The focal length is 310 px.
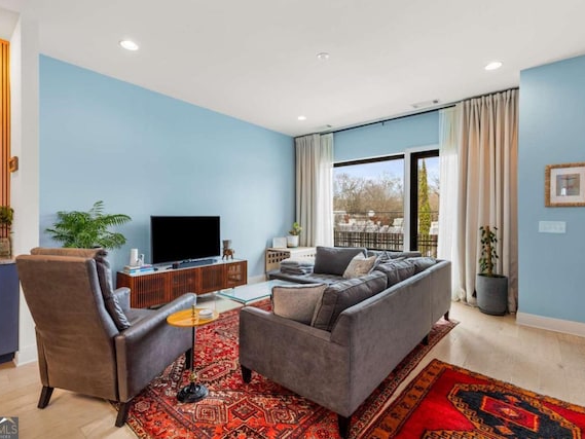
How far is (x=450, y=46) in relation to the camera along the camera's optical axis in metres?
2.97

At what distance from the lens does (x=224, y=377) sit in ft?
7.51

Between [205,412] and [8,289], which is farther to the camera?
[8,289]

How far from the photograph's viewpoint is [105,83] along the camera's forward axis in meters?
3.52

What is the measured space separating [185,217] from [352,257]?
2.40m

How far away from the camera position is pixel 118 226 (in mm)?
3658

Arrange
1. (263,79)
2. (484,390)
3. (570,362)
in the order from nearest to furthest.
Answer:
(484,390)
(570,362)
(263,79)

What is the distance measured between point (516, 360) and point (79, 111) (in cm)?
499

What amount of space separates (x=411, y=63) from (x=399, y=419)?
3.27m

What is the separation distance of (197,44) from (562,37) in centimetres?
337

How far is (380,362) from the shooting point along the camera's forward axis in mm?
1970

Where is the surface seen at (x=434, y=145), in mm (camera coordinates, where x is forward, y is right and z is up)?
(4798, 2184, 1144)

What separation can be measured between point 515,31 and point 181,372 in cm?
402

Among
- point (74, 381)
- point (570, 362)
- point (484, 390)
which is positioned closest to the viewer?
point (74, 381)

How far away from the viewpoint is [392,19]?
2551 mm

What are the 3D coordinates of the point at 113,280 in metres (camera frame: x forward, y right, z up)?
(3.63, -2.18, -0.74)

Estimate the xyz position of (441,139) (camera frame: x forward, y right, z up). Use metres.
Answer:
(4.62, 2.21, 1.19)

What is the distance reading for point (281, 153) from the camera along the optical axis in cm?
603

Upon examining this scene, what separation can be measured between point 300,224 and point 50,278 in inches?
191

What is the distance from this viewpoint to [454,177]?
4.52m

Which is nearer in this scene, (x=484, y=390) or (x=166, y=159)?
(x=484, y=390)

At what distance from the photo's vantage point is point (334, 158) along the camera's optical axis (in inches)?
235
